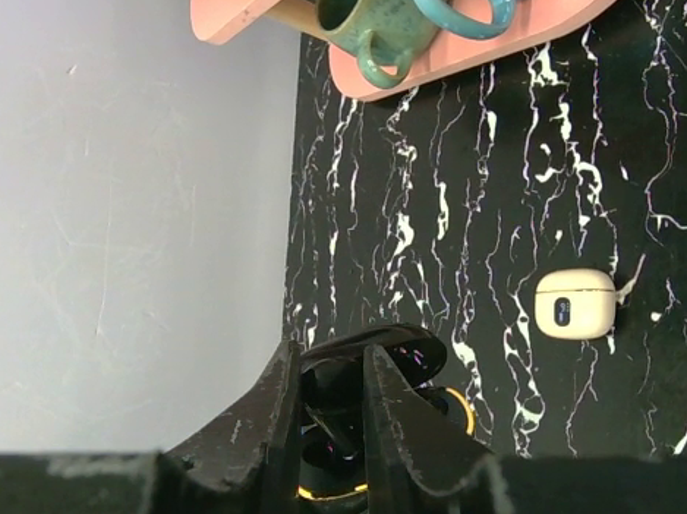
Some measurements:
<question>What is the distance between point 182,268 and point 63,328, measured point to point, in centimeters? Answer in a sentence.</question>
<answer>As the crow flies, point 182,268 to point 63,328 is 15.3 cm.</answer>
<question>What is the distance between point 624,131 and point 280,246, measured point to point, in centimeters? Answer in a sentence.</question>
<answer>As the crow flies, point 624,131 to point 280,246 is 47.6 cm.</answer>
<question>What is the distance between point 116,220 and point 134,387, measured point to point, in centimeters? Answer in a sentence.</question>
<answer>As the crow flies, point 116,220 to point 134,387 is 19.8 cm.</answer>
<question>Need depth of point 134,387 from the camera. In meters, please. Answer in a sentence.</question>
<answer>Point 134,387 is at a depth of 0.663 m.</answer>
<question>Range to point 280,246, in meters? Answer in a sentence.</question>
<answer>In camera coordinates, point 280,246 has a depth of 0.764 m.</answer>
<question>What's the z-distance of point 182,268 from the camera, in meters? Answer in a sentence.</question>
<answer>The z-distance from the camera to point 182,268 is 0.714 m.</answer>
